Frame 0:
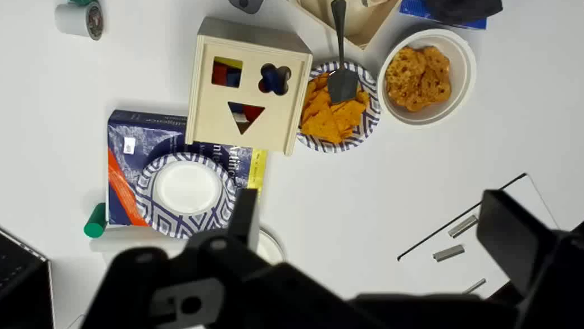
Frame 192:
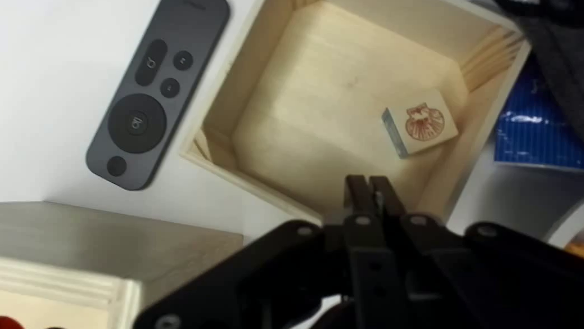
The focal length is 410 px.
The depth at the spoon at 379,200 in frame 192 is 5.8 inches.
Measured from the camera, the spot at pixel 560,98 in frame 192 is 7.7 inches away.
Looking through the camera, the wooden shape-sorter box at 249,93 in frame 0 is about 20.5 inches away.
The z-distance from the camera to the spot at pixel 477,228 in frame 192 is 4.9 inches.
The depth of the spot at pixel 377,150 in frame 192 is 10.0 inches.
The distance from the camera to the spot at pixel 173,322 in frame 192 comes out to 3.4 inches.
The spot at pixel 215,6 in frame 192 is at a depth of 10.5 inches.
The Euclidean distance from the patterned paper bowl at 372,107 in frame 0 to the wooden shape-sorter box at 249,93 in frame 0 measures 9.0 inches.
